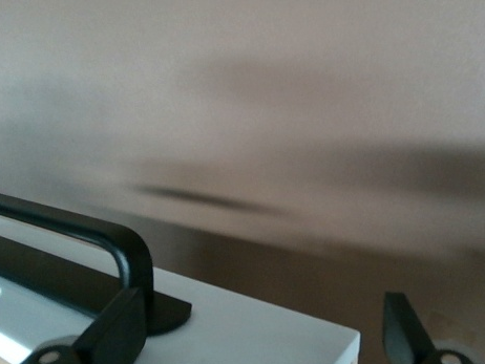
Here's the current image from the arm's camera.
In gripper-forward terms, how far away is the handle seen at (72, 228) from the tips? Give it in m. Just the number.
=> 0.014
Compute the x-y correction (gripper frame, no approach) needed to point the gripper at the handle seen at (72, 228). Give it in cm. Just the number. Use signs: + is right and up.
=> (-8.4, 2.6)
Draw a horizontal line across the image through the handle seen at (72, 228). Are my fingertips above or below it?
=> below
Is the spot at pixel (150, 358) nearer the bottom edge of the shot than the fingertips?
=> yes
